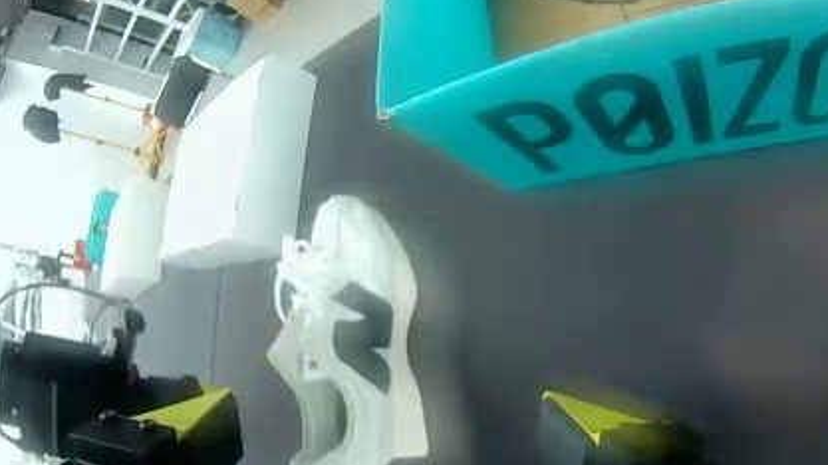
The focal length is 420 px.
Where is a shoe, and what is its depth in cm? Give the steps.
Position in the image: (342, 283)
Opposite edges: (275, 343), (408, 333)
Size in the image = √((408 - 275)² + (343 - 333)²) = 133 px
Real size ≈ 12.5 cm
Depth = focal length × real size / size in the image = 420 × 12.5 / 133 = 39.5 cm
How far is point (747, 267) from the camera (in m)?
0.21
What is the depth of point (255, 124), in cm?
54.0
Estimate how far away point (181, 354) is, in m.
0.86
